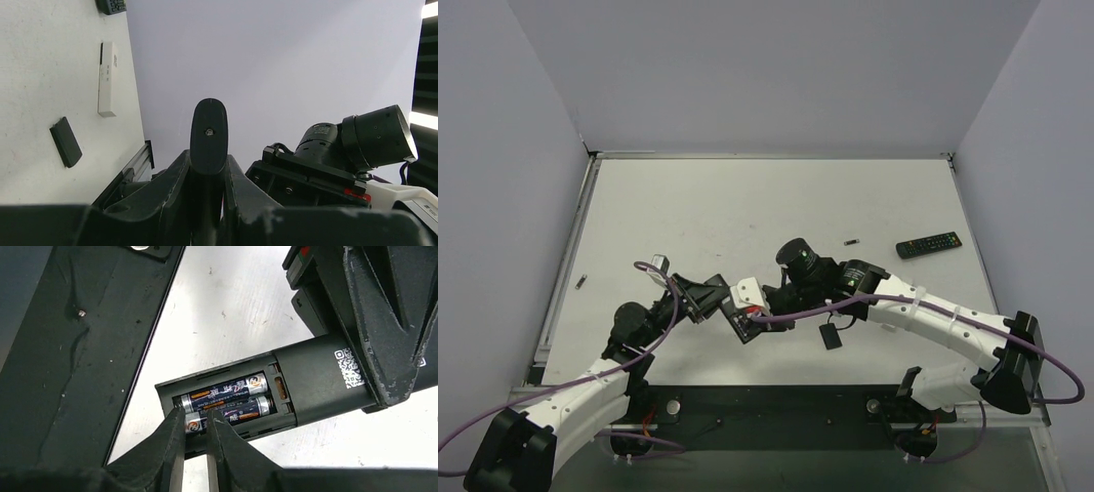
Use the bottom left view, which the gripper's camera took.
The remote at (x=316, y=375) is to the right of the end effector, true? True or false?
true
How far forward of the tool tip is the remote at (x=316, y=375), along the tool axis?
approx. 14 millimeters
